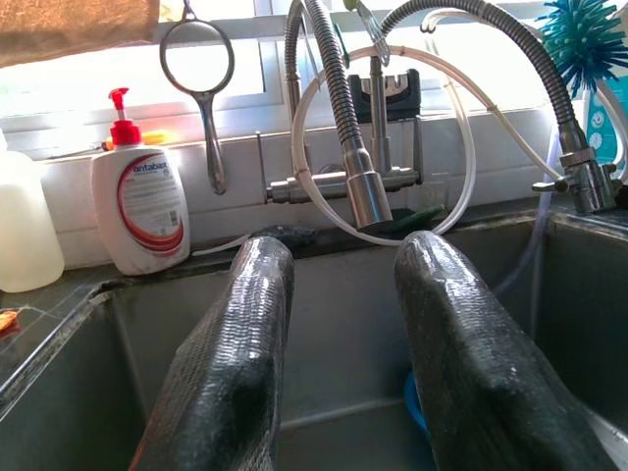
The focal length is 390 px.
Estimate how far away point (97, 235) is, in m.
0.438
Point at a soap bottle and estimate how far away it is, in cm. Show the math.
Location: (140, 203)
Opposite edges: (113, 90), (155, 271)
Size in the image = sqrt((155 - 113)^2 + (271 - 90)^2) = 186 px
True size: about 18.3 cm
Depth = focal length * true size / size in the image = 390 * 18.3 / 186 = 38.4 cm
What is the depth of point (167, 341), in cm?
40.8
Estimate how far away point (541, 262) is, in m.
0.472
